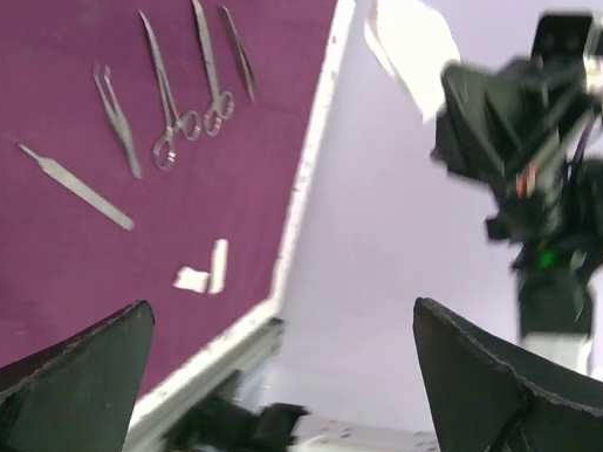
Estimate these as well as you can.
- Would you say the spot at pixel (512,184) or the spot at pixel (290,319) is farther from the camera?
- Of the two, the spot at pixel (512,184) and the spot at pixel (290,319), the farther is the spot at pixel (290,319).
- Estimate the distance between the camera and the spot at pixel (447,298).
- The camera sees the spot at pixel (447,298) at a depth of 0.824 m.
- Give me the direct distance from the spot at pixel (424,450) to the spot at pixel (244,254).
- The vector from the spot at pixel (424,450) to the spot at pixel (244,254) has a length of 0.327 m.
